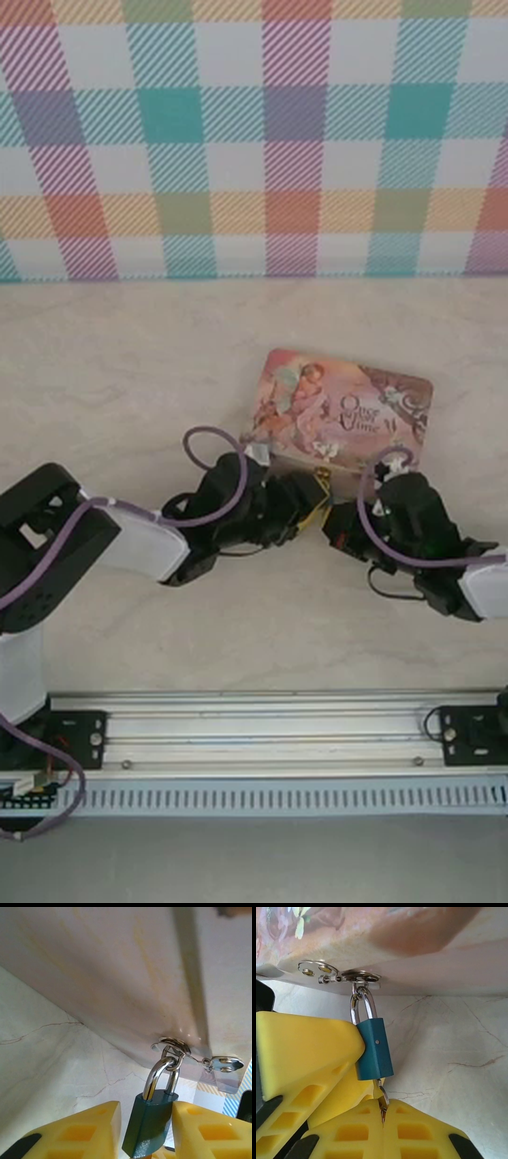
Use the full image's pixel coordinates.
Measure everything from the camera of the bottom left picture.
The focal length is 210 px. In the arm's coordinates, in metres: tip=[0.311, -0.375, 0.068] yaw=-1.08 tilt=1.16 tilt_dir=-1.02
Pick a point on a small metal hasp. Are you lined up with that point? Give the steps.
Small metal hasp: at (173, 1047)
Where the gripper would land if lowered vertically: (146, 1111)
Gap right in the picture ≈ 0.015 m
Gap up in the picture ≈ 0.027 m
Picture right, in the arm's axes = (cos(yaw), sin(yaw)) = (cos(-1.08), sin(-1.08)) = (0.471, -0.882)
Picture up, in the arm's axes = (-sin(yaw), cos(yaw)) = (0.882, 0.471)
Move = gap right × picture right + gap up × picture up = 0.015 × (0.471, -0.882) + 0.027 × (0.882, 0.471) = (0.031, -0.001) m
Target = tip + move = (0.311, -0.375) + (0.031, -0.001) = (0.342, -0.376) m
Length of the move = √(0.031² + (-0.001)²) = 0.031 m
Lined up (within 0.02 m)? 0.031 ≥ 0.02, so no
